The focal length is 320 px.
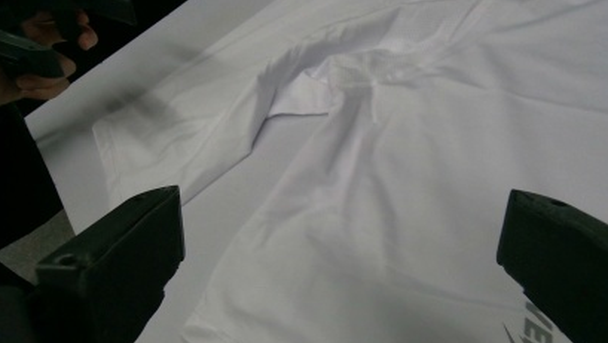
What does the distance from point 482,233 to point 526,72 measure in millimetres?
124

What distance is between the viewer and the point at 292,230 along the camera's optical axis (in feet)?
0.66

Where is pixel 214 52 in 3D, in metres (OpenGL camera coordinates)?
(-0.105, 0.140, -0.381)

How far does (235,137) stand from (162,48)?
25.9 cm

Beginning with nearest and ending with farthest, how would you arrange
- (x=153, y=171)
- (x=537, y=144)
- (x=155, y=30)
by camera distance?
(x=537, y=144) < (x=153, y=171) < (x=155, y=30)

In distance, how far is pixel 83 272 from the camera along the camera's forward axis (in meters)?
0.06

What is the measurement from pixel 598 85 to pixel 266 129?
0.22 meters

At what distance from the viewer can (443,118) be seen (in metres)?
0.21

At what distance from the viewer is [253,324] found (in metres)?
0.18

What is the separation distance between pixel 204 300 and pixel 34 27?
32.1 centimetres

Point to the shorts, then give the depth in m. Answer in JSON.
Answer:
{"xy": [409, 178], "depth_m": 0.195}

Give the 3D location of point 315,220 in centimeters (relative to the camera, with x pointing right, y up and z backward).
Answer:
(0.7, -3.0, -20.1)

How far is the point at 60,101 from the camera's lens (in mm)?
453

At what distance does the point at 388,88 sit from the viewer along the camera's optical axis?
23.7 centimetres

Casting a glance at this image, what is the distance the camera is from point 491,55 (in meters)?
0.23

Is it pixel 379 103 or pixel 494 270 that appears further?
pixel 379 103

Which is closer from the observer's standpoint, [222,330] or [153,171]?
[222,330]

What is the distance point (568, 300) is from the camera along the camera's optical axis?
0.07 m
